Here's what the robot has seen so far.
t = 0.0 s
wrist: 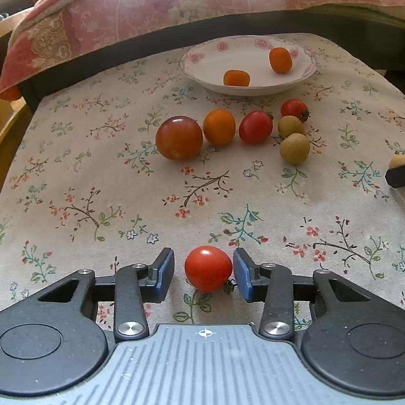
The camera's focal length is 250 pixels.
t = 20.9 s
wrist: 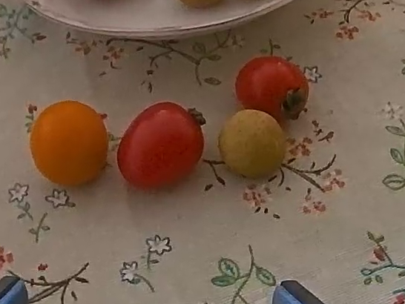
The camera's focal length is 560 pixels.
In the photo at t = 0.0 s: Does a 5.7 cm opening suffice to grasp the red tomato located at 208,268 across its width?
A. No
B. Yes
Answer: B
